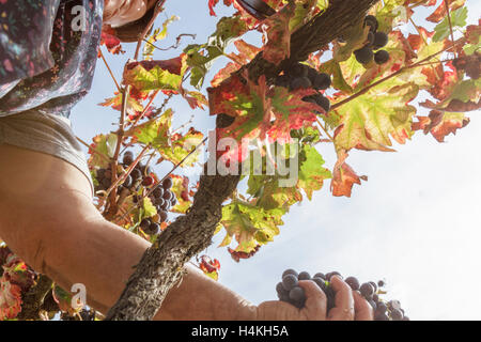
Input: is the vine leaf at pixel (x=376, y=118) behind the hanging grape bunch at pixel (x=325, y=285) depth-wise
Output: yes
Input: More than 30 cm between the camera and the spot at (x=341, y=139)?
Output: yes
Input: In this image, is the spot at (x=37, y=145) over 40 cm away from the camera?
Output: yes
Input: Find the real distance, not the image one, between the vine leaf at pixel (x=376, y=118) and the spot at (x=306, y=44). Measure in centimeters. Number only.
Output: 15.4
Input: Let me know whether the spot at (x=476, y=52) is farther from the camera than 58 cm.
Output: yes
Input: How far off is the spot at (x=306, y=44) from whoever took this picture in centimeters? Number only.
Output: 67.6
